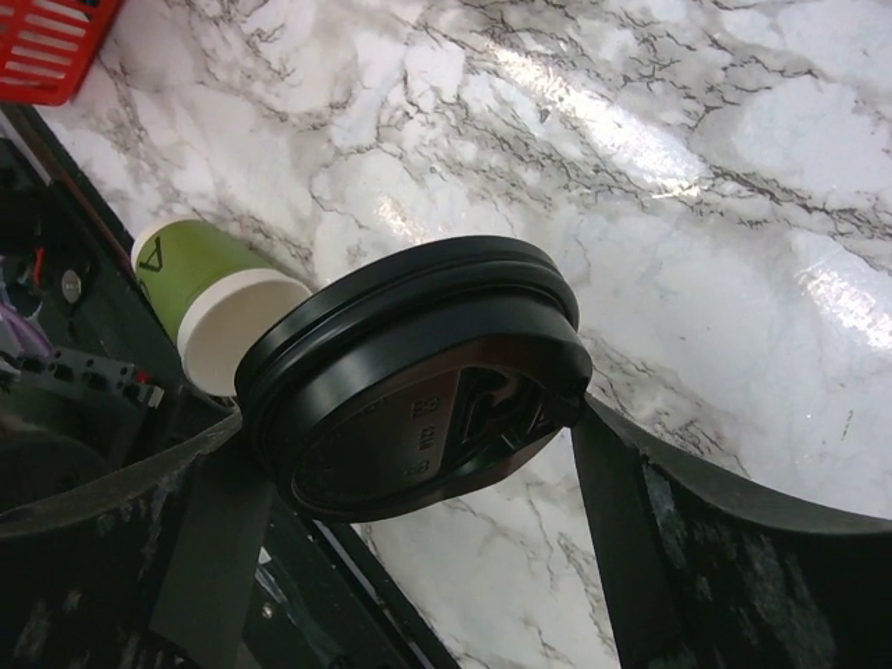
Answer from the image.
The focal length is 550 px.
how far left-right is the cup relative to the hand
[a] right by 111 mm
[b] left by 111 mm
b

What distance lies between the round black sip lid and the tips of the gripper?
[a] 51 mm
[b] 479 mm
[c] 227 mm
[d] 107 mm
a

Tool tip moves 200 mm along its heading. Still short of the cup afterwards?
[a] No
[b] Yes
a

